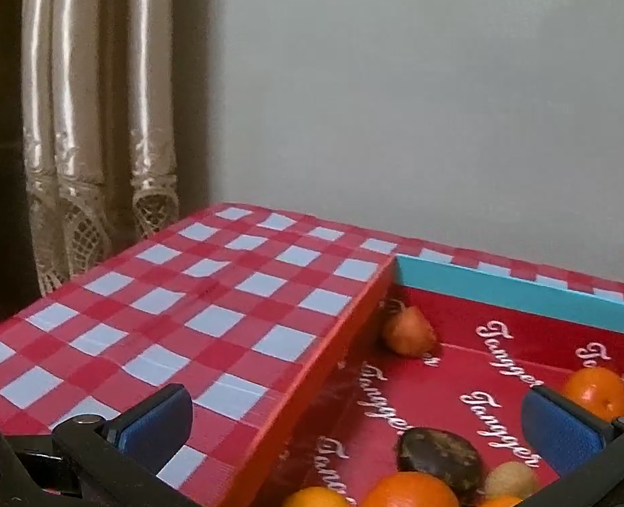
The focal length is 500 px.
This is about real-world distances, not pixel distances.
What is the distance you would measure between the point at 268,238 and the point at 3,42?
50.0cm

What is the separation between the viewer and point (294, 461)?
0.20 metres

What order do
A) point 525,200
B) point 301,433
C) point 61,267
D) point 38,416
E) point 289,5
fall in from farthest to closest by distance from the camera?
point 61,267 > point 289,5 > point 525,200 > point 38,416 > point 301,433

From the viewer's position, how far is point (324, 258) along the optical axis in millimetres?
450

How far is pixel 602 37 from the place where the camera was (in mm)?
398

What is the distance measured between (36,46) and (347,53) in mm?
367

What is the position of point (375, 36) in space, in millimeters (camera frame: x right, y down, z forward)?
(64, -231, 500)

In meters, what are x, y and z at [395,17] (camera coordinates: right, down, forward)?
(0.083, -0.247, 0.484)

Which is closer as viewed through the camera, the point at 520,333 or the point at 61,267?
the point at 520,333

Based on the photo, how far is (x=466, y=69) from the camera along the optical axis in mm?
472

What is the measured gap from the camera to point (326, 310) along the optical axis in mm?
367

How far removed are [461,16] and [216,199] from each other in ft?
1.25

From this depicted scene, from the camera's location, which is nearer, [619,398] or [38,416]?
[619,398]

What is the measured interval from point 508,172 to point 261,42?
0.32 meters

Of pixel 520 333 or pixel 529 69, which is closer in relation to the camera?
pixel 520 333

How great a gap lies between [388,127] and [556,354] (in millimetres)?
318

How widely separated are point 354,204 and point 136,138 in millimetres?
274

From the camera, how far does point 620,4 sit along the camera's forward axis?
378 millimetres

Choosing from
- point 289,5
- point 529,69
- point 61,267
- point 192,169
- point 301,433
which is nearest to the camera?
point 301,433

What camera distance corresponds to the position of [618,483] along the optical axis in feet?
0.21

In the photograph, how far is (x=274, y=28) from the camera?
1.787 feet

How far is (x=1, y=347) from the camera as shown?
0.30 meters

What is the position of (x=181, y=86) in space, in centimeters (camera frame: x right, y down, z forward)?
(-17.3, -21.8, 62.2)
